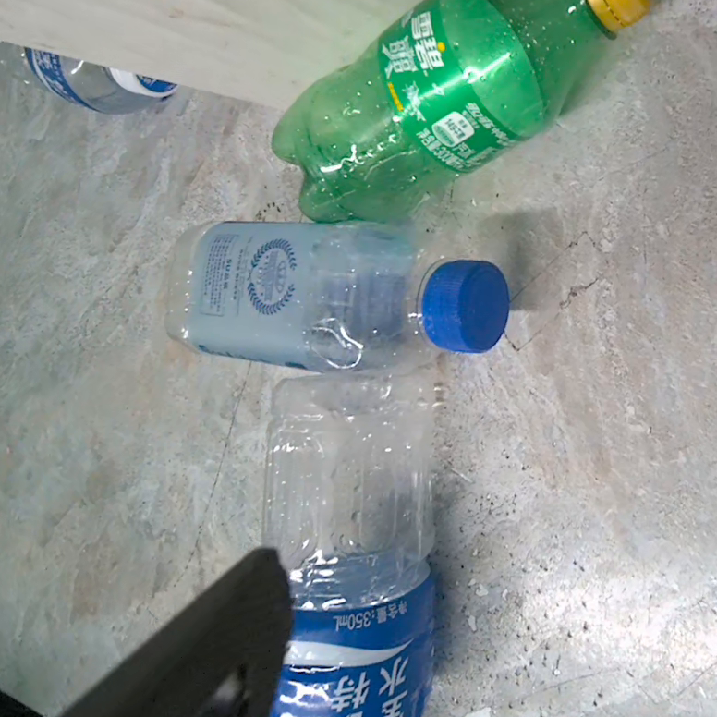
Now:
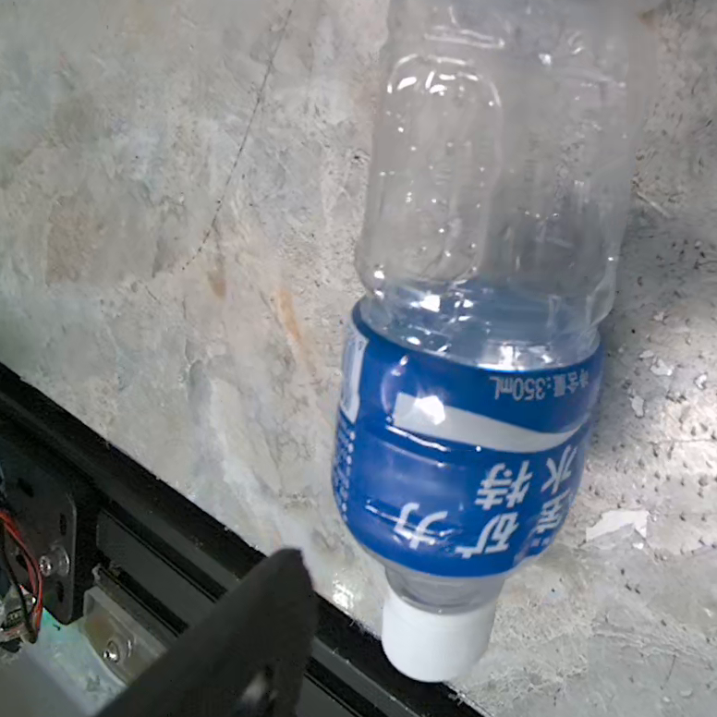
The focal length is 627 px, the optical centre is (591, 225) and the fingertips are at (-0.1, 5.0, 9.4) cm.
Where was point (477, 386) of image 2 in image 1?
[324, 624]
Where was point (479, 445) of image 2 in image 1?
[333, 666]
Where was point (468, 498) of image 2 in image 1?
[327, 706]
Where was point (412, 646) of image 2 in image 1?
out of view
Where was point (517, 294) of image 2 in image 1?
[349, 559]
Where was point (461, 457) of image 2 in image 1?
[321, 677]
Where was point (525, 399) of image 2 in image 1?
[357, 628]
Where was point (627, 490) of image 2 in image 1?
[475, 693]
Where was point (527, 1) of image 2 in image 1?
[338, 388]
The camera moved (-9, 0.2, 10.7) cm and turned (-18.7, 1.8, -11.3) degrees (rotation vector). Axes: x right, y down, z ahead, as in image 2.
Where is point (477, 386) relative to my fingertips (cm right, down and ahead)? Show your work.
Match in image 1: (324, 624)
Lens distortion: small
Corrected for the turn = (324, 624) rotated by (18.7, -1.8, 11.3) degrees = (288, 331)
Disparity in x = 288 − 477 = -189 px
Pixels from centre = 288 − 591 = -303 px
Depth = (focal length × move right − pixels from centre × move ahead) / disparity = (627 × (-9) − (-303) × 10.7) / (-189) = (-5643 − (-3242.1)) / (-189) = -2400.9 / (-189) = 12.7 cm
Right of the camera ≈ -2.3 cm
Down from the camera ≈ 3.1 cm
From the fingertips = (right, down, depth) − fingertips = (-2.3, 3.1, 12.7) − (-0.1, 5.0, 9.4) = (-2.2, -1.9, 3.3) cm
Between the fingers? no
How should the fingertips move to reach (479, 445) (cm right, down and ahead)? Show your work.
Match in image 1: (333, 666)
Lens distortion: small
Corrected for the turn = (333, 666) rotated by (18.7, -1.8, 11.3) degrees = (294, 364)
Disparity in x = 294 − 479 = -185 px
Pixels from centre = 294 − 591 = -297 px
Depth = (focal length × move right − pixels from centre × move ahead) / disparity = (627 × (-9) − (-297) × 10.7) / (-185) = (-5643 − (-3177.9)) / (-185) = -2465.1 / (-185) = 13.3 cm
Right of the camera ≈ -2.4 cm
Down from the camera ≈ 4.4 cm
From the fingertips = (right, down, depth) − fingertips = (-2.4, 4.4, 13.3) − (-0.1, 5.0, 9.4) = (-2.3, -0.6, 3.9) cm
Between the fingers? no
